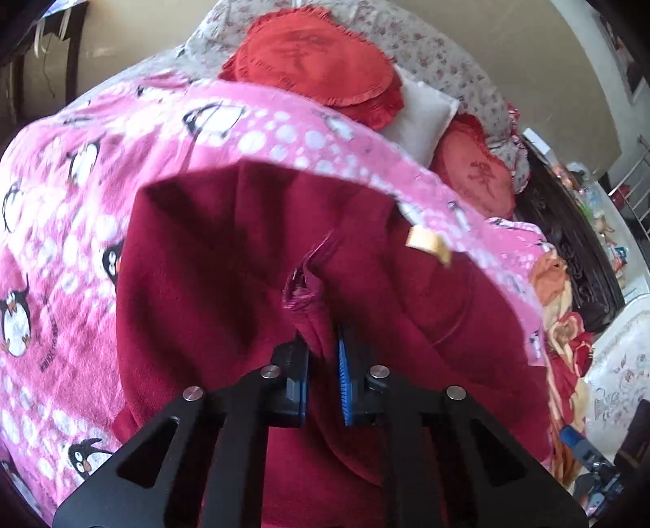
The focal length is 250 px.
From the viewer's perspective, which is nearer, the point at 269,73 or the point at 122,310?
the point at 122,310

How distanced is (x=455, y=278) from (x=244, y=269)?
16.9 centimetres

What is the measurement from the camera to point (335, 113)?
24.5 cm

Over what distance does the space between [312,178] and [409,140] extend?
1.704 ft

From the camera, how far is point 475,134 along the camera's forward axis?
0.652 m

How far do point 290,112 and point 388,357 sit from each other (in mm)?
213

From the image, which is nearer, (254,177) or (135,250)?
(135,250)

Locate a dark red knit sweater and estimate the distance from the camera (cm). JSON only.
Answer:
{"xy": [195, 276], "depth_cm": 10.4}

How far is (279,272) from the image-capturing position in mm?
134

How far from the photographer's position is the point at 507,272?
25.4cm

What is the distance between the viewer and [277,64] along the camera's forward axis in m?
0.394

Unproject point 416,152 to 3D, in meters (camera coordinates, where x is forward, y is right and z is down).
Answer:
(0.569, 0.244, -0.292)

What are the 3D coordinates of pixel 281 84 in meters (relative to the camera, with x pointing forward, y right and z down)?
(0.404, -0.081, -0.364)

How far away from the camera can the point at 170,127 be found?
0.153 m

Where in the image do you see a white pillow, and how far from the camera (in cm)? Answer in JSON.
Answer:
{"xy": [422, 118], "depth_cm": 53.3}

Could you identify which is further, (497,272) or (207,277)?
(497,272)

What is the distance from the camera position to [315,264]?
131mm

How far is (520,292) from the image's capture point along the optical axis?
9.91 inches

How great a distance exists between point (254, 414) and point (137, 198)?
106 millimetres

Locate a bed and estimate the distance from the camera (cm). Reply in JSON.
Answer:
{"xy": [170, 77], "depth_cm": 30.3}

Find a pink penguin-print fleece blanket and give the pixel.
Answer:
[61,195]
